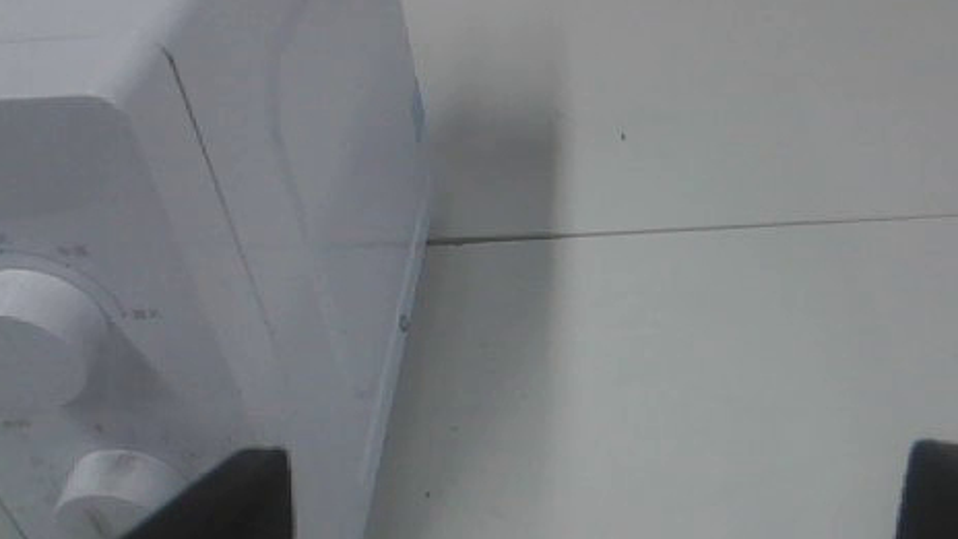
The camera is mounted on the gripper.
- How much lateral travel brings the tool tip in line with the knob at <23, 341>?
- 14.7 cm to the left
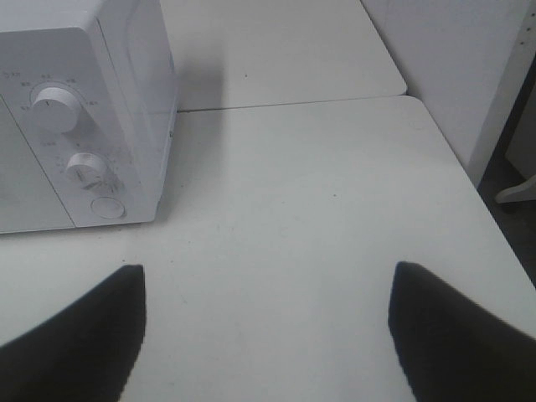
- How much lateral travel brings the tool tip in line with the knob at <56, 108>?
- 17.5 cm to the left
